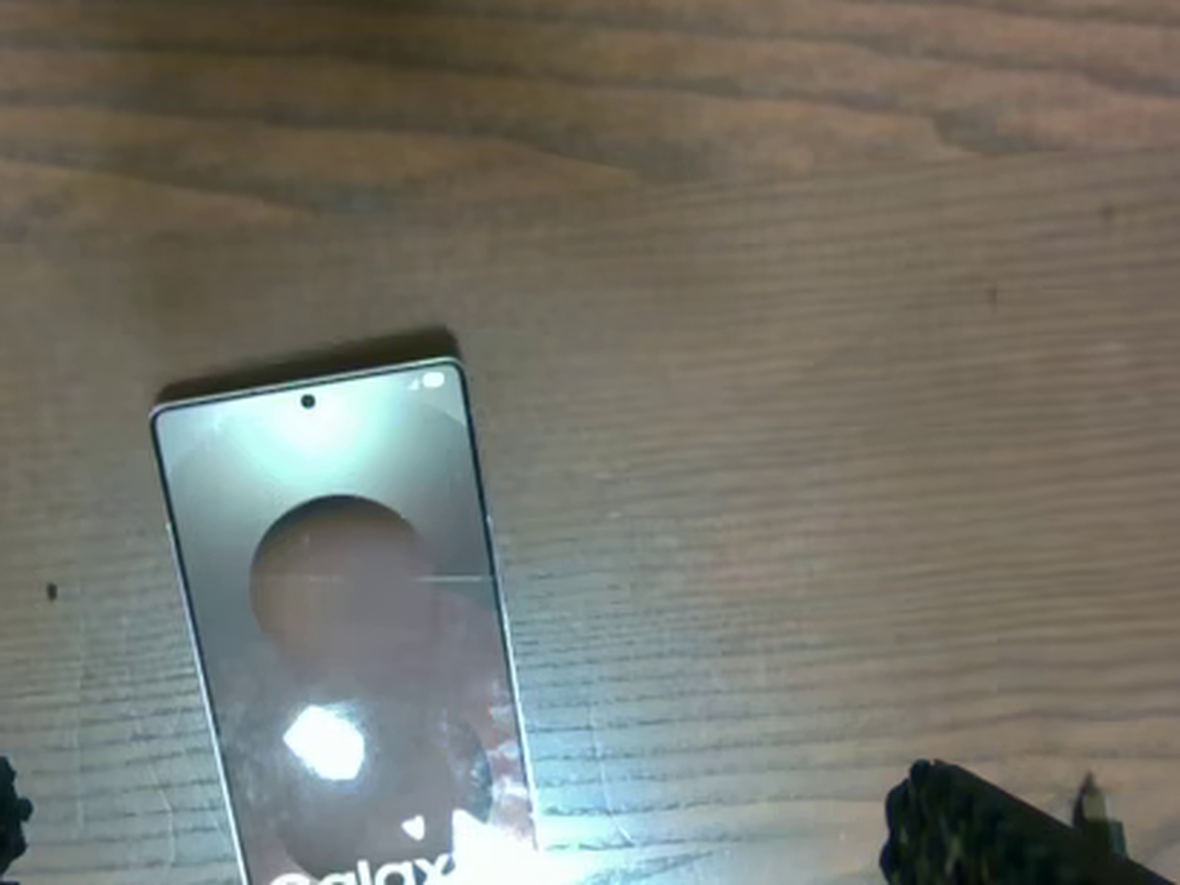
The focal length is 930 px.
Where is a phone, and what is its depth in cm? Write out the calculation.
Location: (322, 488)
Opposite edges: (209, 709), (508, 659)
Apparent size = √((508 - 209)² + (709 - 659)²) = 303 px
True size ≈ 7.5 cm
Distance from the camera = focal length × true size / apparent size = 930 × 7.5 / 303 = 23.0 cm
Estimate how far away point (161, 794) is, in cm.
24.1
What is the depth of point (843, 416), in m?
0.247
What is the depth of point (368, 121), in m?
0.226
